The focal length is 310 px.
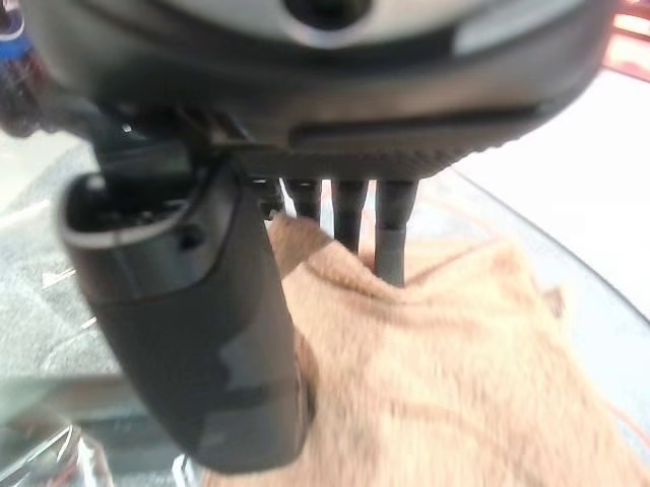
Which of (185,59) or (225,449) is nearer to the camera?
(185,59)

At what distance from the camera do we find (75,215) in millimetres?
48

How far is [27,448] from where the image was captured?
0.473ft

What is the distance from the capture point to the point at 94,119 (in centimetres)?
4.8

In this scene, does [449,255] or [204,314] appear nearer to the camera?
[204,314]

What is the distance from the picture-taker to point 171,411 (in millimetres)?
63

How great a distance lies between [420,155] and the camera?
2.73 inches

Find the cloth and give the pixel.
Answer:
(477, 356)

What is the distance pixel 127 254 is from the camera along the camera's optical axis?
4.5 cm

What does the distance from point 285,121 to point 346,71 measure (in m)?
0.013

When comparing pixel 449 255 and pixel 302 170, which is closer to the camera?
pixel 302 170

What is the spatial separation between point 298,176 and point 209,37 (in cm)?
4.5

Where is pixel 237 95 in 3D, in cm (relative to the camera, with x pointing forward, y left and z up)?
(4.7, 1.3, 2.4)

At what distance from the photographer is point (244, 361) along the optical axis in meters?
0.062

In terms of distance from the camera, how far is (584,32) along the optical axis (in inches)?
1.62

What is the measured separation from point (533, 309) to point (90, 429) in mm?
231

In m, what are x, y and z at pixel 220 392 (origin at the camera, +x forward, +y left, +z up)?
(0.063, 0.021, -0.029)

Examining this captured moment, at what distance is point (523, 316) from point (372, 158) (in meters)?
0.133
